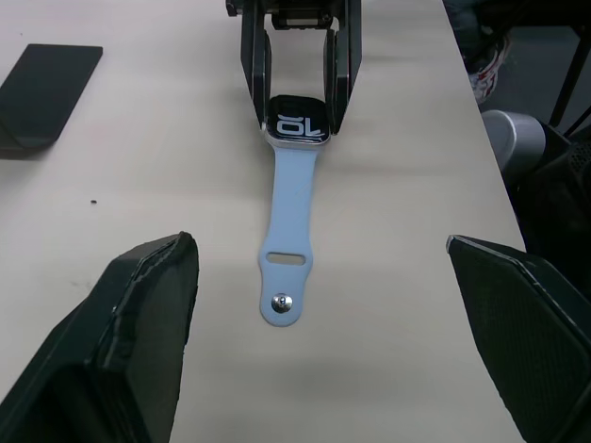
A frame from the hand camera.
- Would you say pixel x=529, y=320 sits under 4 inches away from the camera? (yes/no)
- Yes
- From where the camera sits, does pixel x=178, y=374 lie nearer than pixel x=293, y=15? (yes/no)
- Yes
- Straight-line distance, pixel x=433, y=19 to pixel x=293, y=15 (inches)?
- Around 6.8 inches
